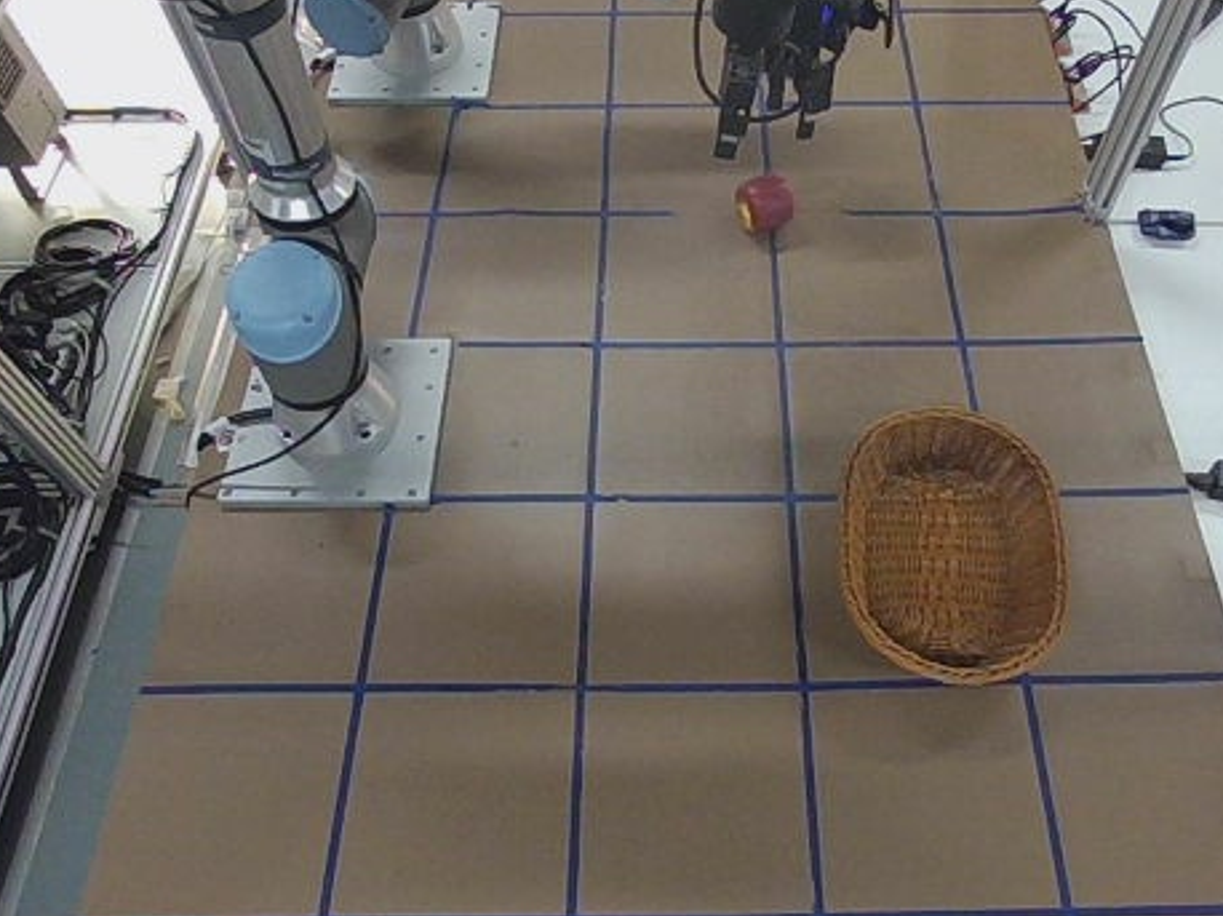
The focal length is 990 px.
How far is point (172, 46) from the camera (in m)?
1.284
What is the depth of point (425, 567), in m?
1.139
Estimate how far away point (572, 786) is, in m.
1.010
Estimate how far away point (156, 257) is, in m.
2.299
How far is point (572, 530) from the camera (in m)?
1.160
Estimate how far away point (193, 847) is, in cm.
98.2
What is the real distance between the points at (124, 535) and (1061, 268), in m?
1.885
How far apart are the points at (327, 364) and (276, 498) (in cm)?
19.8
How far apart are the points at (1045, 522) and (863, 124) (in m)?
0.763
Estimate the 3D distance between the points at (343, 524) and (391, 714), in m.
0.252
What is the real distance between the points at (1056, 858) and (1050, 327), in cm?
69.7
